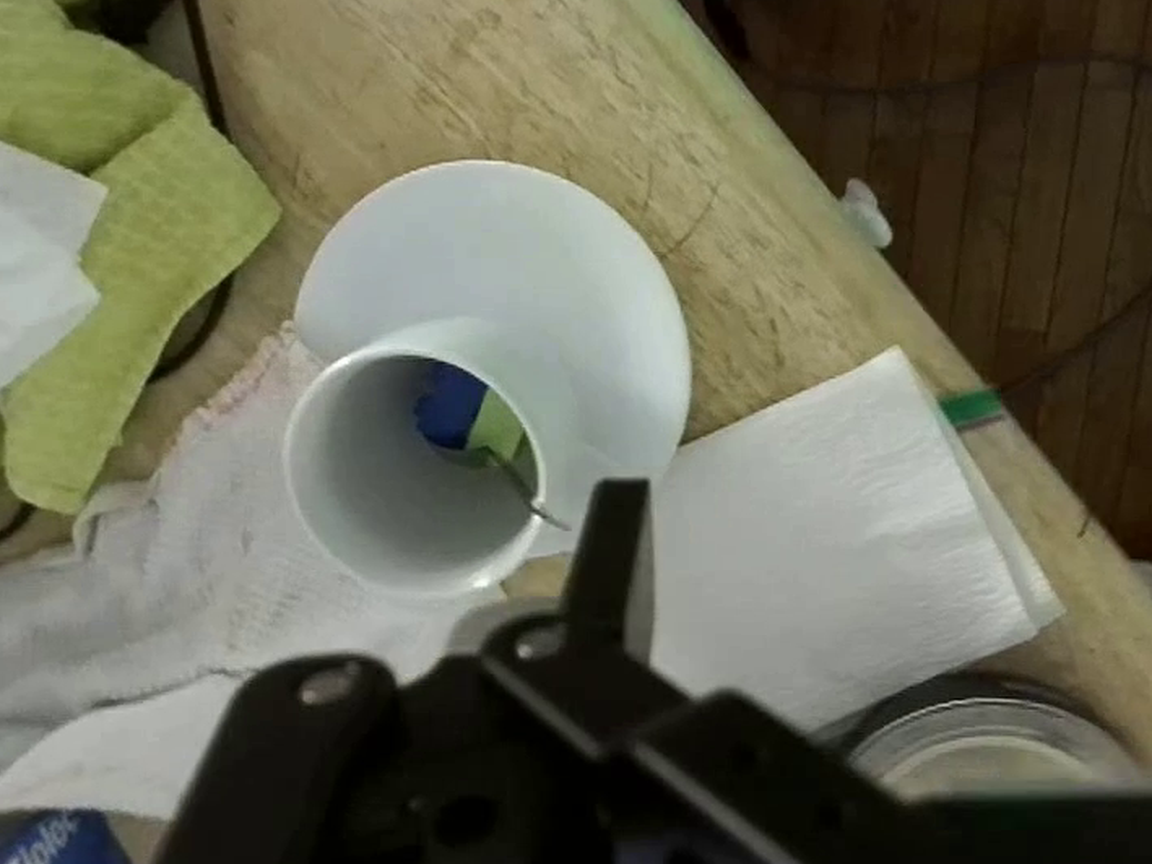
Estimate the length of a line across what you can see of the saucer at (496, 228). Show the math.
Real size ≈ 16.0 cm
Edge pixels: (335, 226), (690, 369)
Size in the image = √((690 − 335)² + (369 − 226)²) = 383 px
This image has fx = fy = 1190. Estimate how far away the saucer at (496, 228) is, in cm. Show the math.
Depth = focal length × real size / size in the image = 1190 × 16.0 / 383 = 49.7 cm
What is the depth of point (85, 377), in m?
0.504
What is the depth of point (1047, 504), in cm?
51.8
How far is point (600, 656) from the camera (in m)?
0.113
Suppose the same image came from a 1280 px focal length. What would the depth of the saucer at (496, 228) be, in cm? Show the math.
Depth = focal length × real size / size in the image = 1280 × 16.0 / 383 = 53.5 cm
